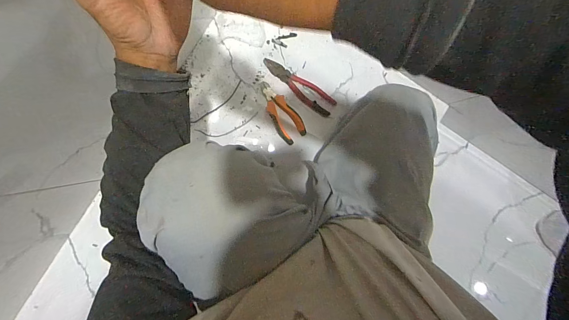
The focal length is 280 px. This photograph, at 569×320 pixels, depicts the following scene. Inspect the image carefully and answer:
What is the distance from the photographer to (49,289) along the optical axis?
654mm

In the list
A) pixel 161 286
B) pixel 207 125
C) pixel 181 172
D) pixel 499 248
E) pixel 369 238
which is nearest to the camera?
pixel 181 172

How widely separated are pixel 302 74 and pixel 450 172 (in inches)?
22.03

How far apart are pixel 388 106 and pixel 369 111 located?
39 mm

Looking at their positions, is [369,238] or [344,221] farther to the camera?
[344,221]

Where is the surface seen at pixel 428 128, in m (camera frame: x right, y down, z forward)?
(0.284, -0.062, 0.561)

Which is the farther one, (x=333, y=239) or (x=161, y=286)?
(x=333, y=239)

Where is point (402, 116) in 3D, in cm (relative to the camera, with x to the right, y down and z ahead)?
(23.3, -8.6, 56.0)

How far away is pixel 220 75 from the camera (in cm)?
66.6

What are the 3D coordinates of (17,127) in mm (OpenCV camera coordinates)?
(-333, -40, 354)

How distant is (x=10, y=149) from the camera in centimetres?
36.5

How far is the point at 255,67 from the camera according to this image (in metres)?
0.669

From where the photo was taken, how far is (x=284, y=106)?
0.662 metres

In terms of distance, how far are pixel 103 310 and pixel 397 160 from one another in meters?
0.500

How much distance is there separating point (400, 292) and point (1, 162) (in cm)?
49.4

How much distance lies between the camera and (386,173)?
1.795ft

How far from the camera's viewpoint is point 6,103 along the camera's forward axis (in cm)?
32.5

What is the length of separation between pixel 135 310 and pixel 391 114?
1.712 feet

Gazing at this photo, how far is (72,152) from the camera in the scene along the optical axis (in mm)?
468

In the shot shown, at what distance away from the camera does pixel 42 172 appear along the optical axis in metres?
0.438

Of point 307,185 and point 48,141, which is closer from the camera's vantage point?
point 48,141

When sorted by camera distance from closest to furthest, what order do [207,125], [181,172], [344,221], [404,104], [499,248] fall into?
[181,172] < [344,221] < [404,104] < [207,125] < [499,248]
